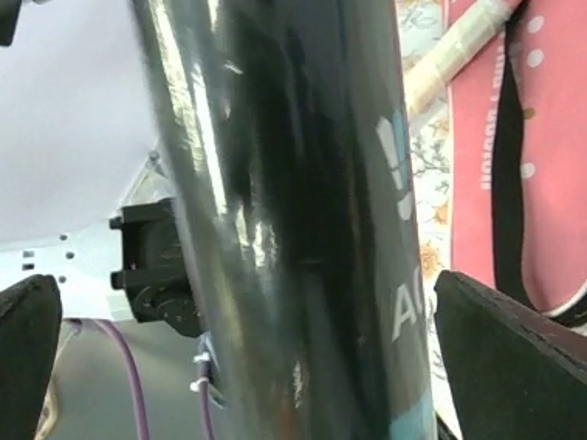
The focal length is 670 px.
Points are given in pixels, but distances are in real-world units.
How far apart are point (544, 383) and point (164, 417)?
589 millimetres

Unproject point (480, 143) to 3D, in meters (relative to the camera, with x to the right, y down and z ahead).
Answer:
(0.121, -0.050, 0.445)

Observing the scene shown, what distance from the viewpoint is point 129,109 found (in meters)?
0.76

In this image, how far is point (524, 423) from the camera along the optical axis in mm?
105

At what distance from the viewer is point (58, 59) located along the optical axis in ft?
2.25

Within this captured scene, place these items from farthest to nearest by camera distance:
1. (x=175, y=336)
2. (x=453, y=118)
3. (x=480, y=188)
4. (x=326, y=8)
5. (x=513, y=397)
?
(x=175, y=336), (x=453, y=118), (x=480, y=188), (x=326, y=8), (x=513, y=397)

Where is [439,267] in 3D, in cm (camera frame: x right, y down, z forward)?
(9.8, 3.2, 46.2)

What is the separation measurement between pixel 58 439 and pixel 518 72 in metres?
0.65

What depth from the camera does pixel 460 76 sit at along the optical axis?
1.561ft

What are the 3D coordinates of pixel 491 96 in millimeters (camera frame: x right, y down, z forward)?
(130, -82, 451)

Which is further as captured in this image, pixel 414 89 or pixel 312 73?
pixel 414 89

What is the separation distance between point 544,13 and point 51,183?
55.9 cm

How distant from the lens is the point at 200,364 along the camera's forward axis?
59.5cm

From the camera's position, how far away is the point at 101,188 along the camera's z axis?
2.635 ft

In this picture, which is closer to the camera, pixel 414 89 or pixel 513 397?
pixel 513 397

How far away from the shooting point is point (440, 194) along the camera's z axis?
480mm

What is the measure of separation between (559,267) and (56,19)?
534 millimetres

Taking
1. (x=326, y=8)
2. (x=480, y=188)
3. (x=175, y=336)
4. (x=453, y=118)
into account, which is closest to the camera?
(x=326, y=8)

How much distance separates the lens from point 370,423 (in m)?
0.21

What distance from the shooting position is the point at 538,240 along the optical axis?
0.39 m

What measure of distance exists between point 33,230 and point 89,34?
0.25 m

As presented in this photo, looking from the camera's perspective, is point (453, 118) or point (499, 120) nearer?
point (499, 120)

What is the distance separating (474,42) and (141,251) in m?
0.27
